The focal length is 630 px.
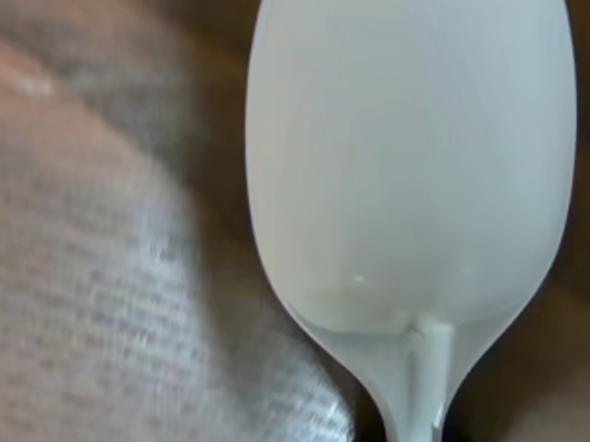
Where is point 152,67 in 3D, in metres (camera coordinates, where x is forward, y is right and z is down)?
(0.075, -0.015, -0.017)

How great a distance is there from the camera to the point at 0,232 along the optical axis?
87mm

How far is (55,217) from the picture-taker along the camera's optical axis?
8.5 centimetres

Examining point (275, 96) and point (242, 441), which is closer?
point (275, 96)

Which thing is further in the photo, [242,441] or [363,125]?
[242,441]

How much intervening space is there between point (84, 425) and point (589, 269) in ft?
0.249

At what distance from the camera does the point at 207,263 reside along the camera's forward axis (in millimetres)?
84

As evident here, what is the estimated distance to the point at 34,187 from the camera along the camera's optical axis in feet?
0.275

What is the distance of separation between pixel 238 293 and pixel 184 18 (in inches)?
1.36

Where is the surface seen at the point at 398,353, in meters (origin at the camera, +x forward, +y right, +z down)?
(0.083, 0.014, 0.018)

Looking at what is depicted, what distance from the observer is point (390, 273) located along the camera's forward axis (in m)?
0.077

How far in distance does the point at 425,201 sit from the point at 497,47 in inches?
0.74

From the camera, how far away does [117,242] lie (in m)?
0.085

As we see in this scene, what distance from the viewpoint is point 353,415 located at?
0.091 metres

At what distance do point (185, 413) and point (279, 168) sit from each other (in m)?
0.042

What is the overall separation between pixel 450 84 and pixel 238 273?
0.036 metres

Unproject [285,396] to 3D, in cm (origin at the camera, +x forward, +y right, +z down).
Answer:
(9.2, -0.1, 2.5)

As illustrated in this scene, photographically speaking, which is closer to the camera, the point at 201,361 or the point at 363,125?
the point at 363,125

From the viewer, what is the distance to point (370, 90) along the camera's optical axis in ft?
0.227

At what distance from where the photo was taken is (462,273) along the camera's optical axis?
75mm
